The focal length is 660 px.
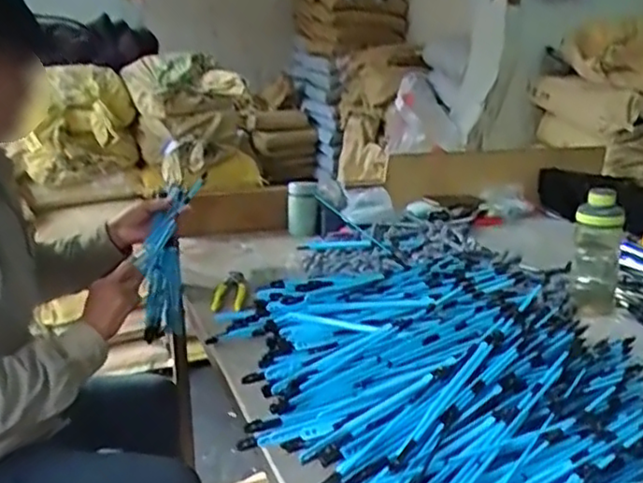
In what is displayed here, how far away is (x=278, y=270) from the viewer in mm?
1211

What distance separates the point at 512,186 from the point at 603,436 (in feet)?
3.757

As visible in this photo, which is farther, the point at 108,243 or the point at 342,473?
the point at 108,243

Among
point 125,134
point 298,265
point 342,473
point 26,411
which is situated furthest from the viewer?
point 125,134

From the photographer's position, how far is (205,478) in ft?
6.107

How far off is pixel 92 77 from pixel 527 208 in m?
1.306

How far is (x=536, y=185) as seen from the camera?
168.4cm

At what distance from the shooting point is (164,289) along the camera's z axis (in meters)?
1.142

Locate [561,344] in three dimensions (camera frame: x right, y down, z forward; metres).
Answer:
(0.238, 0.103, 0.656)

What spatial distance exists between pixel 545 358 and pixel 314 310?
0.275 meters

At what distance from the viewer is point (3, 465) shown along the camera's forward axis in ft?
2.975

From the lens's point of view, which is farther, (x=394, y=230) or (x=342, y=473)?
(x=394, y=230)

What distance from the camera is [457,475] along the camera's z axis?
550 millimetres

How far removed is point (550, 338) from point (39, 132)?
1664 millimetres

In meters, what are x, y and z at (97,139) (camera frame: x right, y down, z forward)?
(-0.705, -0.319, 2.081)

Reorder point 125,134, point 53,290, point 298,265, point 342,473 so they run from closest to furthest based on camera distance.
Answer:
point 342,473, point 53,290, point 298,265, point 125,134

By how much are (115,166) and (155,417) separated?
1170mm

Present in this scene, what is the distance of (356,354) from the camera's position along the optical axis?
0.654 metres

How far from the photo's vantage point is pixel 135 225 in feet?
3.670

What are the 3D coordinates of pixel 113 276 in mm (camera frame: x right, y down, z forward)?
(-303, 51, 963)

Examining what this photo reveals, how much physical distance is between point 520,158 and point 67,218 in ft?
4.804

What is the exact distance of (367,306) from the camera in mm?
810

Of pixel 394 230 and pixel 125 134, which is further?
pixel 125 134
